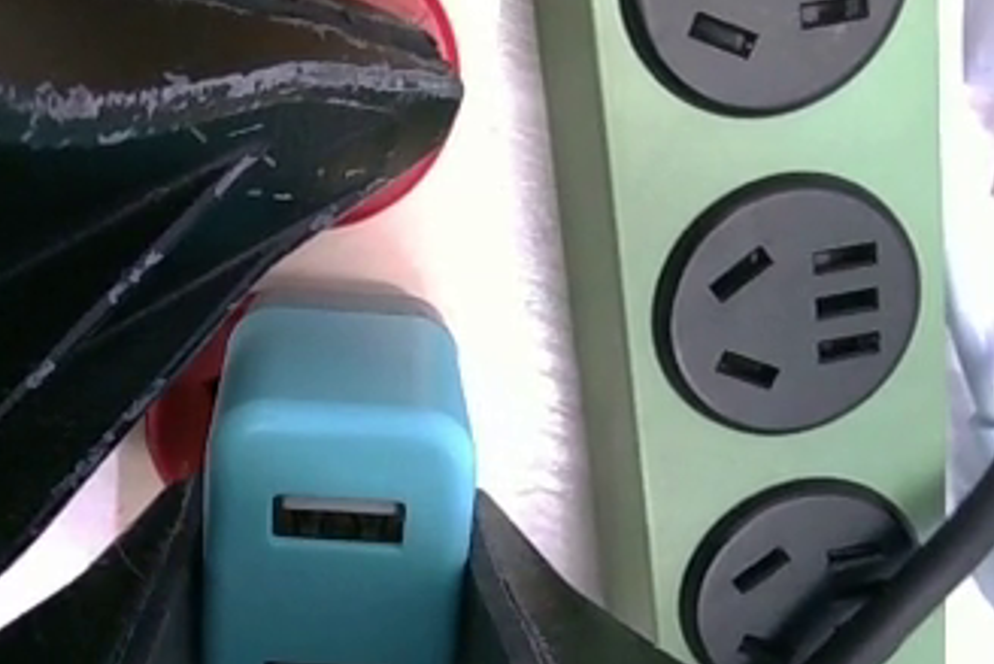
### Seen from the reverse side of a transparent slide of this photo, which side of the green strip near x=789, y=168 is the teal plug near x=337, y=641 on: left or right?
right

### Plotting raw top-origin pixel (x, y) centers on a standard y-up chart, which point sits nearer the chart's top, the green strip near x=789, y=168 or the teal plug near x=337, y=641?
the teal plug

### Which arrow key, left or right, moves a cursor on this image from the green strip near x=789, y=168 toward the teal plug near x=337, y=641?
left

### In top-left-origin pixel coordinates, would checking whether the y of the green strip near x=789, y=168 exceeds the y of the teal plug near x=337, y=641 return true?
no

